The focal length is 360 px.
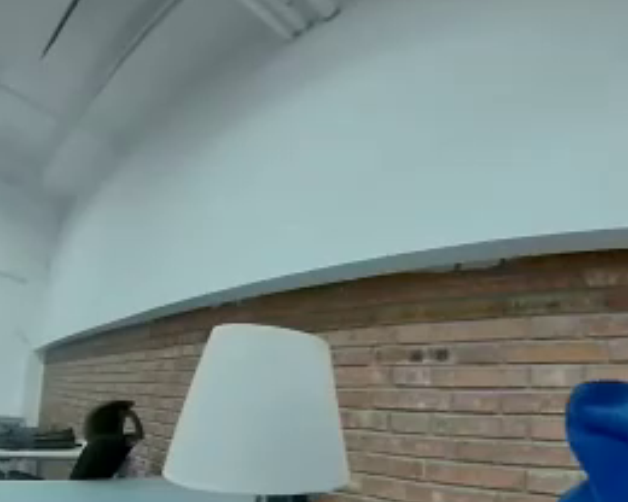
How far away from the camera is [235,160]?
1.687 metres

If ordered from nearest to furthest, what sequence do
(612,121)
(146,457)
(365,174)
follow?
1. (612,121)
2. (365,174)
3. (146,457)

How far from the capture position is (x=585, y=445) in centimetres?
12.0

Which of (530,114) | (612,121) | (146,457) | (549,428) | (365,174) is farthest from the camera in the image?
(146,457)

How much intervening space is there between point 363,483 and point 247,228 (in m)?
0.949

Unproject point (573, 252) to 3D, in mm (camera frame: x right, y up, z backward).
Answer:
(586, 31, -717)

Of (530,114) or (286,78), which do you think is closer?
(530,114)

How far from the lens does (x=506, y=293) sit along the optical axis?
2.621 feet

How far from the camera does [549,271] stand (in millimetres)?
748

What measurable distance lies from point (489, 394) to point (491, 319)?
0.612 ft

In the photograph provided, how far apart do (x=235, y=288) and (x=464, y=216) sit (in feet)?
2.690

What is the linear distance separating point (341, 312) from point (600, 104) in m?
0.904

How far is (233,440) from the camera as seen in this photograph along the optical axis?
33.9 centimetres

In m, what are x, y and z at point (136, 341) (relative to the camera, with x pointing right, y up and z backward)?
(-1.017, -0.451, -2.086)

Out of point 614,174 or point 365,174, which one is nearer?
point 614,174

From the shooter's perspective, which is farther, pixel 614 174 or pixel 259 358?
pixel 614 174

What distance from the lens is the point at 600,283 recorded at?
2.150 ft

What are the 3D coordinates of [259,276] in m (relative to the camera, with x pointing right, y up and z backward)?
(-0.174, -0.078, -1.237)

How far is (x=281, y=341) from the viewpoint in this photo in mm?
394

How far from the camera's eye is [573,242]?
0.660 metres

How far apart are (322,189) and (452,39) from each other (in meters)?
0.657

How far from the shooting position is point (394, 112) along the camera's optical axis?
114.9 centimetres

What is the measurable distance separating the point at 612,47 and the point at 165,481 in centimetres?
194.1
